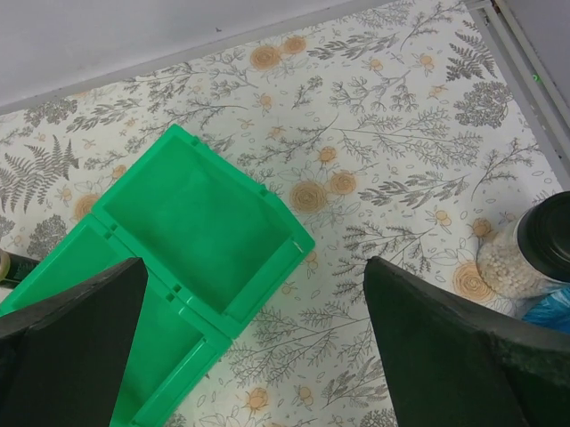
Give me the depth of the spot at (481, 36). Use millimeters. Approximately 471mm
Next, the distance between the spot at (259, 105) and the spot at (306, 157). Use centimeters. Approximately 9.3cm
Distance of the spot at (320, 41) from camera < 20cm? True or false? False
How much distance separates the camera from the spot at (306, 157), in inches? Approximately 17.4in
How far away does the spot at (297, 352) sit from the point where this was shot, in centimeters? Approximately 37.1cm
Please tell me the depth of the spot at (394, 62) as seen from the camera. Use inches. Approximately 18.6in
